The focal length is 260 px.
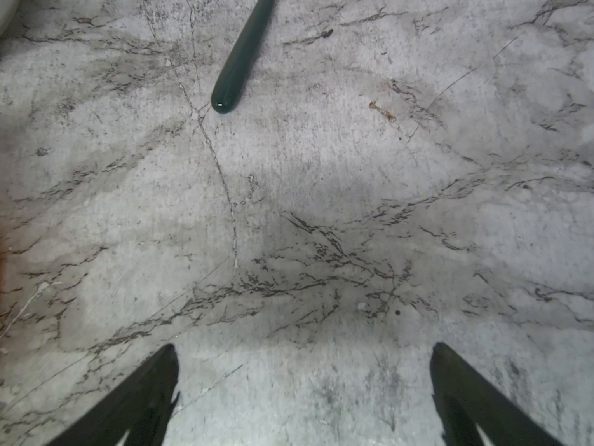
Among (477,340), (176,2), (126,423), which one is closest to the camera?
(126,423)

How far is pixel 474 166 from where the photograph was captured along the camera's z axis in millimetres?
155

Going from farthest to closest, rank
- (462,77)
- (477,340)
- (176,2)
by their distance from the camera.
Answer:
(176,2)
(462,77)
(477,340)

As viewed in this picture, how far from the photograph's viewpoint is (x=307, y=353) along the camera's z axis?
143 millimetres

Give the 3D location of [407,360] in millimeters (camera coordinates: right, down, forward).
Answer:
(59, 68, 140)

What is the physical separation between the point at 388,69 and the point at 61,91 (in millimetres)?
219

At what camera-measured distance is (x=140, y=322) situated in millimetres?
150

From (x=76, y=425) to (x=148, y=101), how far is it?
0.17 m

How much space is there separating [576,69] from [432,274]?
16.1 cm

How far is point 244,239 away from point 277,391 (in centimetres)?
7.8

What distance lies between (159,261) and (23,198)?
0.10 metres

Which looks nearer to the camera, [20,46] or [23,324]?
[23,324]

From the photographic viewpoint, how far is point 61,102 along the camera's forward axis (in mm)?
175

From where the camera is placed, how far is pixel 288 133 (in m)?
0.16

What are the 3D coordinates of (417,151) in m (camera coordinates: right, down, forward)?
(0.074, -0.041, 0.158)

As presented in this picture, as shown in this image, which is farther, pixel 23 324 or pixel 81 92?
pixel 81 92

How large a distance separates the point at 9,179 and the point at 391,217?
238 millimetres

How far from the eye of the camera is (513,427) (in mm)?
61

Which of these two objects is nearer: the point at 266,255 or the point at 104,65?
the point at 266,255

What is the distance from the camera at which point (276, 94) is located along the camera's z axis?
0.17 meters

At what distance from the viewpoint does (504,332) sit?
139 millimetres

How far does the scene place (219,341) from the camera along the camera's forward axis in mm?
147

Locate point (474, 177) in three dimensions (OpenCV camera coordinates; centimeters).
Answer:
(10.7, -2.6, 15.3)
